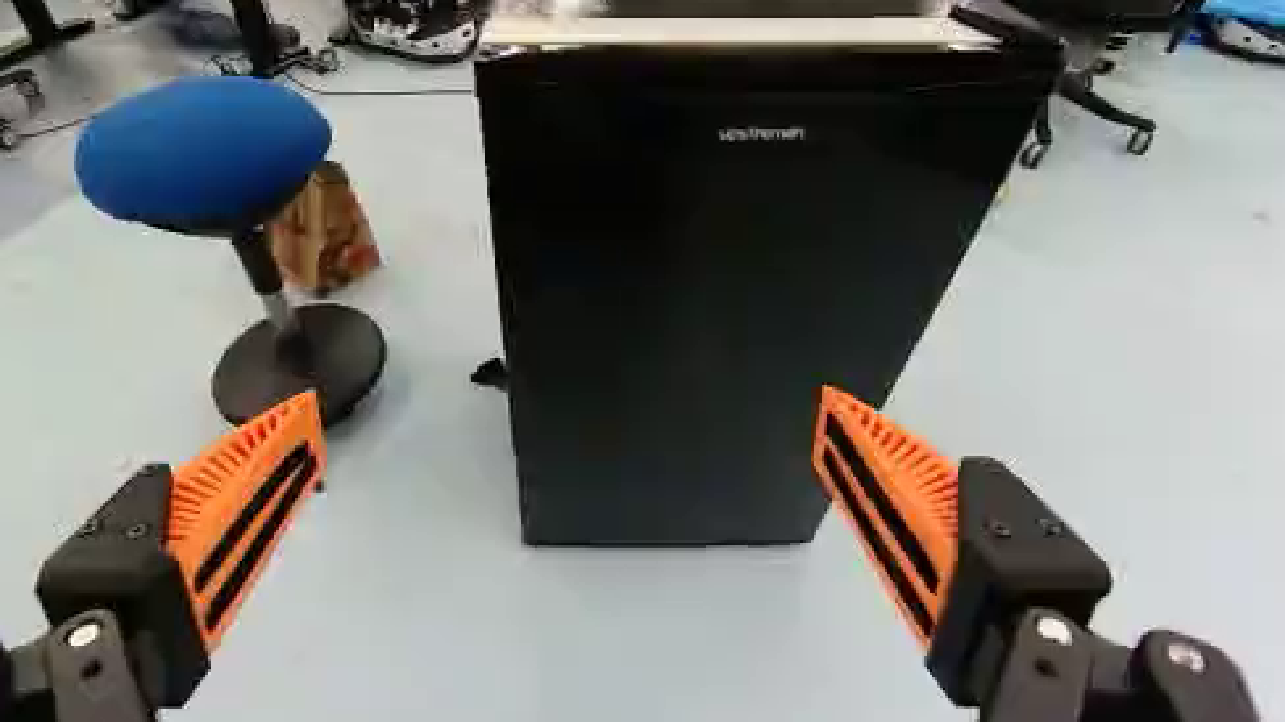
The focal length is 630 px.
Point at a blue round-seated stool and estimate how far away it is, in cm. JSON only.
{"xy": [196, 154], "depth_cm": 77.1}
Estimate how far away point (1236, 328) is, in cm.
130.4
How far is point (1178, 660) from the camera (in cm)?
9.8
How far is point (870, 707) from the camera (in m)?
0.80
